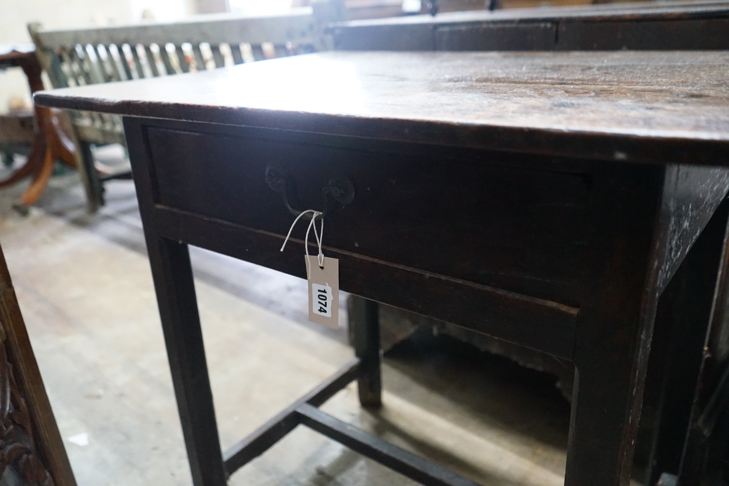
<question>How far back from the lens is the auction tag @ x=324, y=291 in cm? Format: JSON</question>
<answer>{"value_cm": 82.7}</answer>
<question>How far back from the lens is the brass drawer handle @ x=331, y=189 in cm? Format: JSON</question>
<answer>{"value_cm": 76.2}</answer>
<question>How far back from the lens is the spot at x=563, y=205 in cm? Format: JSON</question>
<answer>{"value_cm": 64.5}</answer>
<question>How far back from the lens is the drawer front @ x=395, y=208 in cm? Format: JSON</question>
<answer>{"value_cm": 73.4}</answer>
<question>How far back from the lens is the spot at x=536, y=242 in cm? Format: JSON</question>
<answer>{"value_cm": 66.8}</answer>
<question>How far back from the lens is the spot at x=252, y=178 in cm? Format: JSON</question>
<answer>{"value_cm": 83.7}</answer>
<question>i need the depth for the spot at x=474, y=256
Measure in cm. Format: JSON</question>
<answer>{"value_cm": 70.5}</answer>
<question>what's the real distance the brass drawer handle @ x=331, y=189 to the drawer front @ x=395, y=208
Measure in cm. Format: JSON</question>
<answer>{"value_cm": 7.1}</answer>
